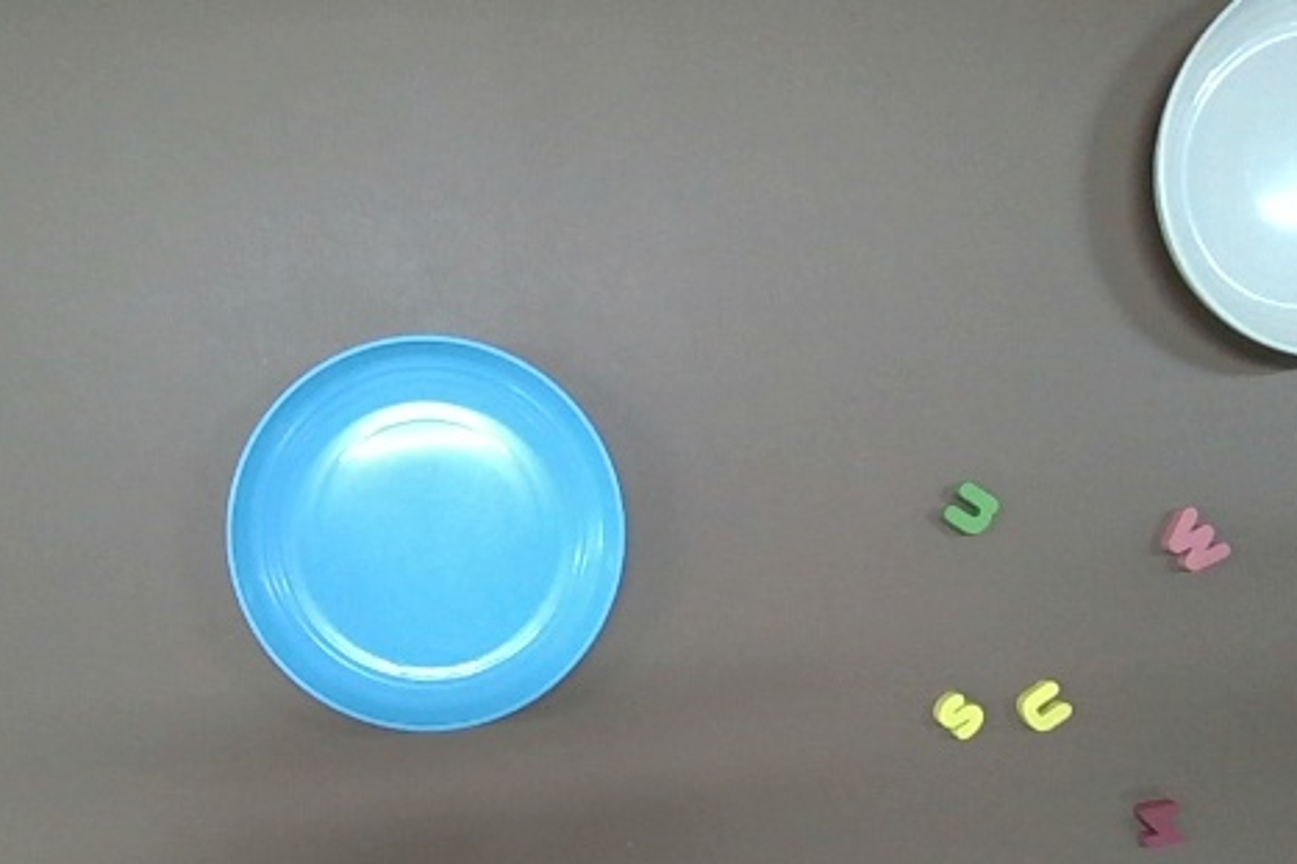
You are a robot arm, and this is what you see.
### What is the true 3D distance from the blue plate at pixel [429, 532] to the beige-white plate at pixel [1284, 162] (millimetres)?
483 mm.

